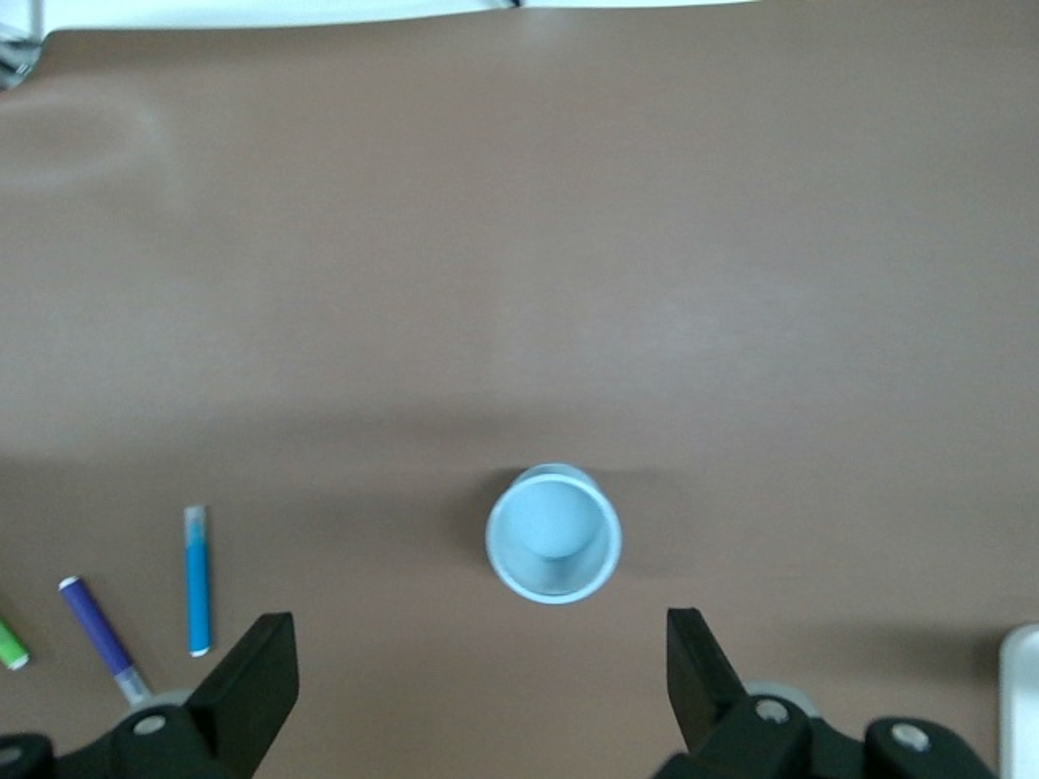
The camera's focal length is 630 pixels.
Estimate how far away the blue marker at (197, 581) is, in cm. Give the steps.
Physical size ~ 13.2 cm
Edges: (195, 505), (200, 656)
Apparent size = sqrt((200 - 195)**2 + (656 - 505)**2) = 151 px
Depth = focal length * physical size / apparent size = 630 * 13.2 / 151 = 55.1 cm
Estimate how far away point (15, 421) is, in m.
0.569
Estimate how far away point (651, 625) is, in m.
0.522
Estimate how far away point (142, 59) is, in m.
0.547
